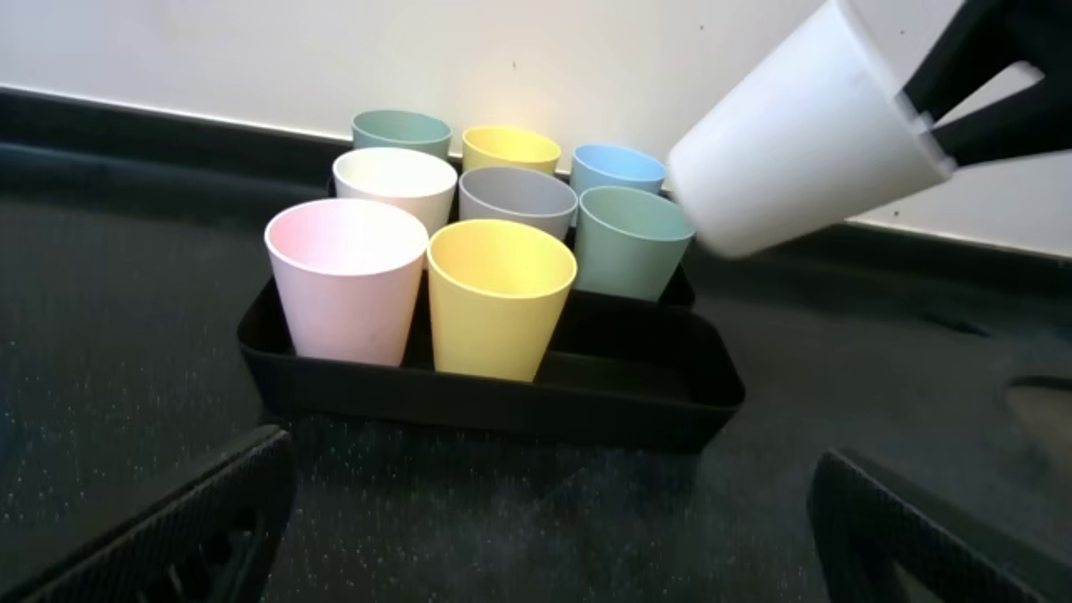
Is the pink cup seen at (347, 243)'s width bigger than 1 inch? -> Yes.
Is the yellow cup seen at (499, 265)'s width bigger than 1.6 inches? -> Yes.
